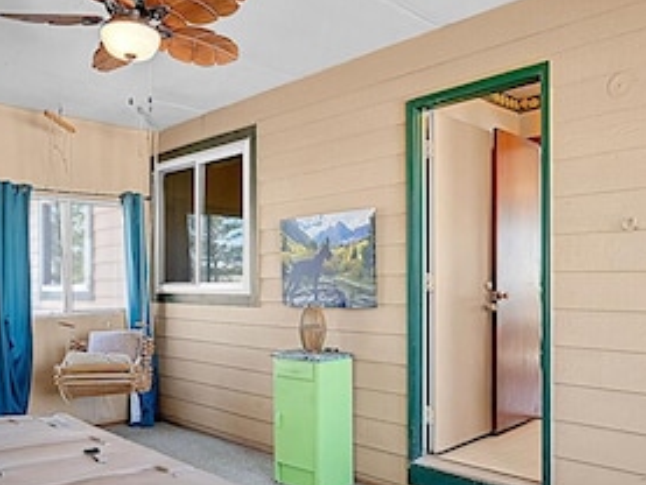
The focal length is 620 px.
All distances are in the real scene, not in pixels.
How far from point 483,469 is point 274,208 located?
2.27m

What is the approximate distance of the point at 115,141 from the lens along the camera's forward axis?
17.8ft

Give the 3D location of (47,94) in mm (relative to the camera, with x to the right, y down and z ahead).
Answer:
(-2040, -1077, 4513)

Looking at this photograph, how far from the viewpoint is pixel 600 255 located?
9.89ft

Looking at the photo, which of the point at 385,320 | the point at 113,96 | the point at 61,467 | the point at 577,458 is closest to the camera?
the point at 61,467

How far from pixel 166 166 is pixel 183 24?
9.59 feet

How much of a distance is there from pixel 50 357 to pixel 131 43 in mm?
3229

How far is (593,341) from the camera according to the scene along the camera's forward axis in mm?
3009

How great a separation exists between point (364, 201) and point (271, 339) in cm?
129

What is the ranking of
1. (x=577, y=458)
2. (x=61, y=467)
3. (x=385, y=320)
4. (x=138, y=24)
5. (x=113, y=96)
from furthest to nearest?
(x=113, y=96) → (x=385, y=320) → (x=577, y=458) → (x=138, y=24) → (x=61, y=467)

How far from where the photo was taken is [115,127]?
5.42 meters

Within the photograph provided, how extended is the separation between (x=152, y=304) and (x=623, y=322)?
13.0ft

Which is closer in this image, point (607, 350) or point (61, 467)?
point (61, 467)

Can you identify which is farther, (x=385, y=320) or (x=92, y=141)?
(x=92, y=141)

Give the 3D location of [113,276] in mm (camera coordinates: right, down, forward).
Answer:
(-1897, 315, 5429)

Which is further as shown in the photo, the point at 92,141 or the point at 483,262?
the point at 92,141

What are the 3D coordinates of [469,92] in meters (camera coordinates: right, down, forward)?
(0.78, -0.81, 3.59)

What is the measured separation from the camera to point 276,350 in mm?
4492

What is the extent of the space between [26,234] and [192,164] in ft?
4.91

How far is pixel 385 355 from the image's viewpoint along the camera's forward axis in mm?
3894

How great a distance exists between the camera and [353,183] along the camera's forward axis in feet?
13.5

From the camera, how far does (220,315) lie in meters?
5.03

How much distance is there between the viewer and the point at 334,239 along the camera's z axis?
4163mm
